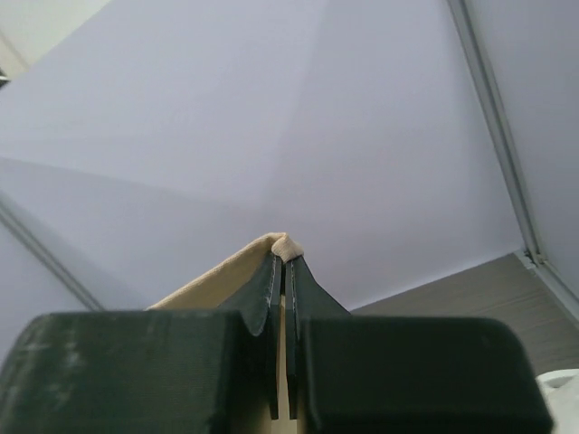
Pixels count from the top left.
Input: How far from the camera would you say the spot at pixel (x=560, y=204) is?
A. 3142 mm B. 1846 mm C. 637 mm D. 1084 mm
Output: C
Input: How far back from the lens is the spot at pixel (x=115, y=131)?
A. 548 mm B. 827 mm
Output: B
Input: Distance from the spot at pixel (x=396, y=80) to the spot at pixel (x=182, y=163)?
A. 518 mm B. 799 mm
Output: A
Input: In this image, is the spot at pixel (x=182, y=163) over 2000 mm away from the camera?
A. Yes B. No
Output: B
